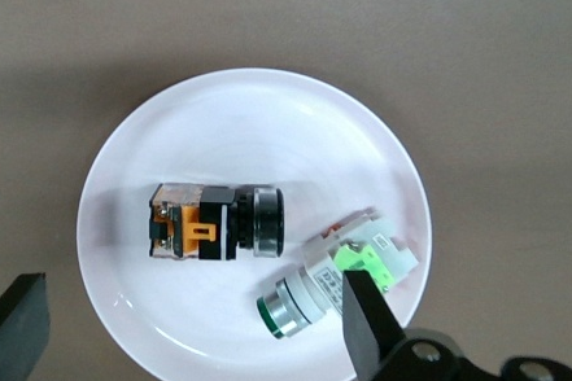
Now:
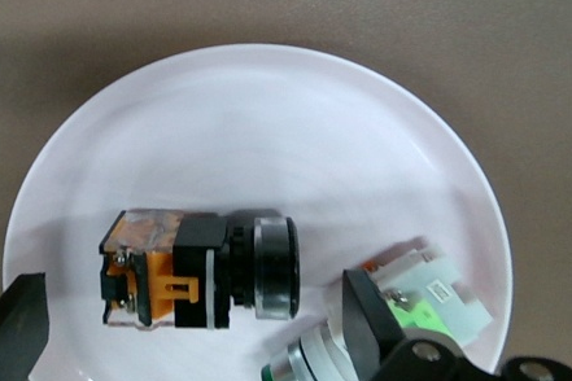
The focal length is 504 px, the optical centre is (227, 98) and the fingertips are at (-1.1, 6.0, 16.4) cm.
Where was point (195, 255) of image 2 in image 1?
[214, 208]
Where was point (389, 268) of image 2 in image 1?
[347, 226]
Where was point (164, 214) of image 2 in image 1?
[190, 186]
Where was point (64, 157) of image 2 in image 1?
[121, 145]
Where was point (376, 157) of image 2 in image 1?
[341, 150]
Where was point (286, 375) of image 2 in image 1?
[274, 301]
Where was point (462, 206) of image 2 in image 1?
[400, 185]
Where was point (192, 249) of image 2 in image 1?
[212, 204]
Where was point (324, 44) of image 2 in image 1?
[306, 69]
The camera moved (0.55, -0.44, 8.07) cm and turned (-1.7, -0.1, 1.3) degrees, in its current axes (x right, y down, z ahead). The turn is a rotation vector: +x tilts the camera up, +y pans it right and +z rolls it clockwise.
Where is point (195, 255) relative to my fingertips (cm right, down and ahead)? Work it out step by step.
Match in image 1: (214, 208)
Lens distortion: small
With the camera's turn undone = (214, 208) rotated by (1.7, 0.1, -1.3) degrees = (217, 193)
Parallax in y = 193 − 255 = -62 px
Pixels from centre = 193 − 98 = 95 px
Depth = (focal length × move down − pixels from centre × move ahead) / parallax = (504 × (-0.44) − 95 × 8.07) / (-62) = (-221.76 − 766.65) / (-62) = -988.41 / (-62) = 15.9 cm
Right of the camera = (x − centre x) × depth / focal length = (195 − 227) × 15.9 / 504 = -1.0 cm
Down from the camera = (y − centre y) × depth / focal length = (255 − 98) × 15.9 / 504 = 5.0 cm
Offset = (right, down, depth) − fingertips = (-1.0, 5.0, 15.9) − (-1.1, 6.0, 16.4) = (0.1, -1.0, -0.5) cm
If I closed now, would that point be between the fingertips? yes
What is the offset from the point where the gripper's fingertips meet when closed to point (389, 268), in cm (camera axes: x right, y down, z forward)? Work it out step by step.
Match in image 1: (347, 226)
Lens distortion: small
With the camera's turn undone = (347, 226) rotated by (1.7, 0.1, -1.3) degrees = (350, 208)
Parallax in y = 208 − 268 = -60 px
Pixels from centre = 208 − 98 = 110 px
Depth = (focal length × move down − pixels from centre × move ahead) / parallax = (504 × (-0.44) − 110 × 8.07) / (-60) = (-221.76 − 887.7) / (-60) = -1109.46 / (-60) = 18.5 cm
Right of the camera = (x − centre x) × depth / focal length = (389 − 227) × 18.5 / 504 = 5.9 cm
Down from the camera = (y − centre y) × depth / focal length = (268 − 98) × 18.5 / 504 = 6.2 cm
Offset = (right, down, depth) − fingertips = (5.9, 6.2, 18.5) − (-1.1, 6.0, 16.4) = (7.0, 0.2, 2.1) cm
If I closed now, would that point be between the fingertips? no
